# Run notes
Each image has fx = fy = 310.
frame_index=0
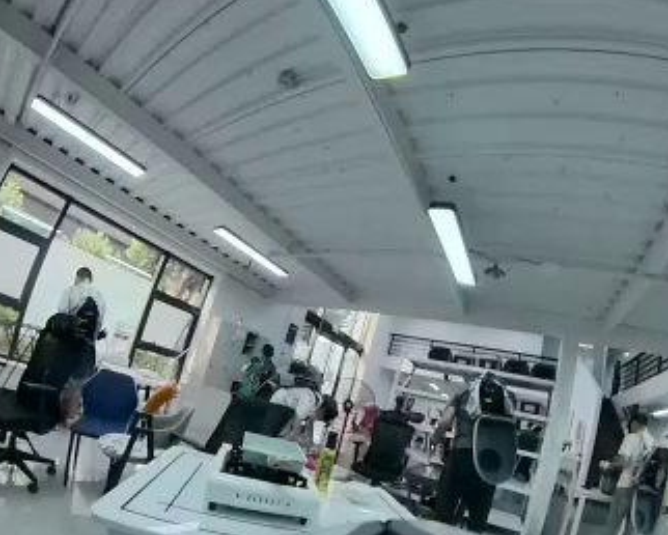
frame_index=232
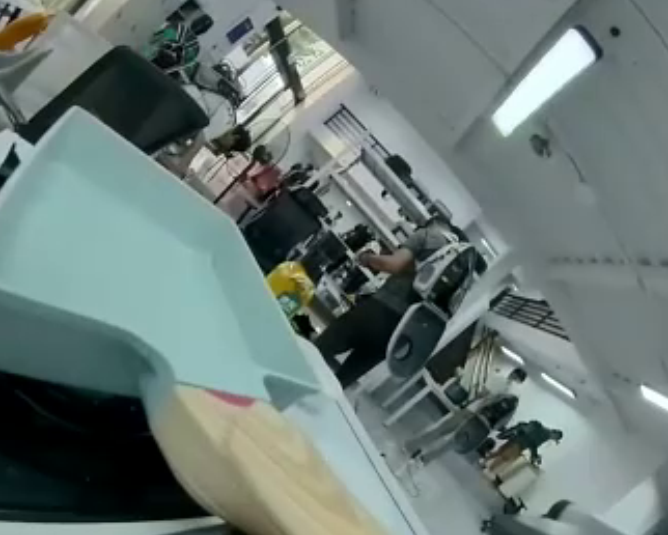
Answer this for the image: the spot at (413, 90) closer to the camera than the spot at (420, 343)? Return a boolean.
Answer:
False
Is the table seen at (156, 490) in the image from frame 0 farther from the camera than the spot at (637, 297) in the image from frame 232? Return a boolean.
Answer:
False
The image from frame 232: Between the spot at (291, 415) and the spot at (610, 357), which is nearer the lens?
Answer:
The spot at (291, 415)
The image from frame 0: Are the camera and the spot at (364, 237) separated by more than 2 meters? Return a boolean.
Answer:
True
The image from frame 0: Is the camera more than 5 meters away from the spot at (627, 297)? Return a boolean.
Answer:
False
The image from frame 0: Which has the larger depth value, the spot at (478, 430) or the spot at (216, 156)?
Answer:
The spot at (216, 156)
